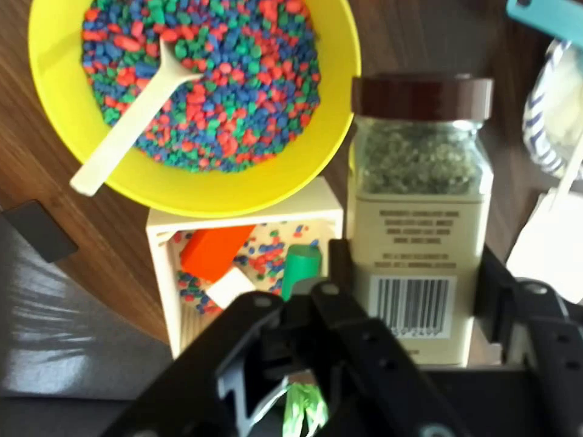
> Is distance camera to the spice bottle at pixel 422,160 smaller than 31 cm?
yes
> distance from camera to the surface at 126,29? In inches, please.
Roughly 10.3 in from the viewpoint.
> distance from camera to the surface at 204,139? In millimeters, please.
289 mm, roughly.
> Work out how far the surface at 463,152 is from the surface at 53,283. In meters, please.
That's roughly 1.176 m.
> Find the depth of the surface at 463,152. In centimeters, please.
Maybe 12.7 cm.
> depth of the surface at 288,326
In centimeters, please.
The camera is 11.6 cm from the surface at 288,326.
